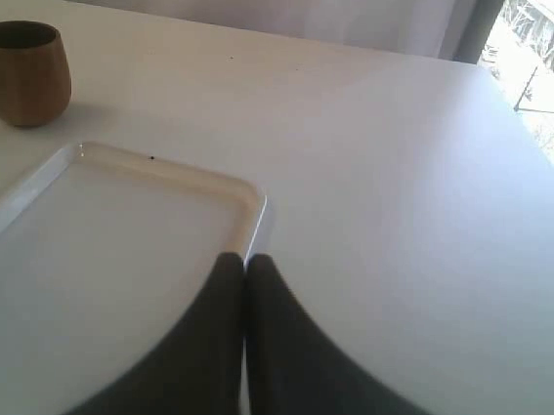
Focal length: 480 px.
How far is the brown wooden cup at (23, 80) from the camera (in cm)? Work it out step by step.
Physical size ≈ 9.6 cm
Edge pixels: (15, 21), (30, 126)
Size in the image = √((30 - 15)² + (126 - 21)²) = 106 px
Depth = focal length · physical size / size in the image = 480 · 9.6 / 106 = 43.5 cm
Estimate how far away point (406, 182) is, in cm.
43.6
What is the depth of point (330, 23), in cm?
70.3
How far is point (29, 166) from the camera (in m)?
0.40
